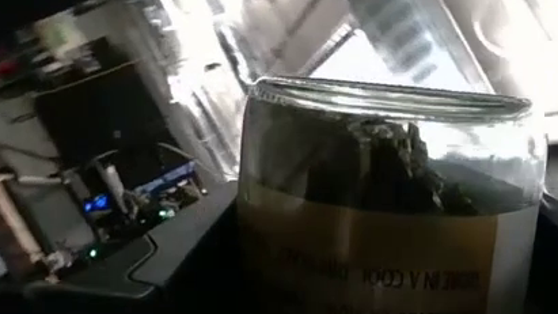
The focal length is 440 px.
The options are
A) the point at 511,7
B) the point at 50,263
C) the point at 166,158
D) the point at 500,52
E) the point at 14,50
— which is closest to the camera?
the point at 50,263

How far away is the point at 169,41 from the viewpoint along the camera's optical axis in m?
5.184

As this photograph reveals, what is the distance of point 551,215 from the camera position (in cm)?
7.7

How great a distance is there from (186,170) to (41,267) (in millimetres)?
1799

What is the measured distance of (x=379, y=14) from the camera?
235.2cm

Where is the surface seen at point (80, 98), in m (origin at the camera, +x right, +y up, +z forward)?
(-2.223, 0.671, 5.210)

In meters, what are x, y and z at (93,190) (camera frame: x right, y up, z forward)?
(-1.238, -0.221, 3.134)

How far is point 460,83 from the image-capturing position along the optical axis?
7.171 feet

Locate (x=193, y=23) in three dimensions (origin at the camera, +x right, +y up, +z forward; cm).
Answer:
(-97.1, 153.3, 509.5)

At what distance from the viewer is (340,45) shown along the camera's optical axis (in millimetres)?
3425

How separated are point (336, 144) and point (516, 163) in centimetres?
3.1

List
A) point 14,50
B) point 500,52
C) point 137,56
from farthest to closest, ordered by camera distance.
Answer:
point 137,56
point 14,50
point 500,52

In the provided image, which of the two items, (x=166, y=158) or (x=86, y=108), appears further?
(x=86, y=108)

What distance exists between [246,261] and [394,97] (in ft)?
0.134

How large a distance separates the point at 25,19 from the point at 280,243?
438.1cm

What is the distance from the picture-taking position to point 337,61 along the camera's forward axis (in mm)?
3586

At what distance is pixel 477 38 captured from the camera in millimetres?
2104

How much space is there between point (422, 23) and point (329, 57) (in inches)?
59.54

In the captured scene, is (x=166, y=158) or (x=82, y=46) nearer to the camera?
(x=166, y=158)

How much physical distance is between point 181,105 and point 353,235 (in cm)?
536.8

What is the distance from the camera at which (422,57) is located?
2.276 m

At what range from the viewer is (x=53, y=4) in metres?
3.817
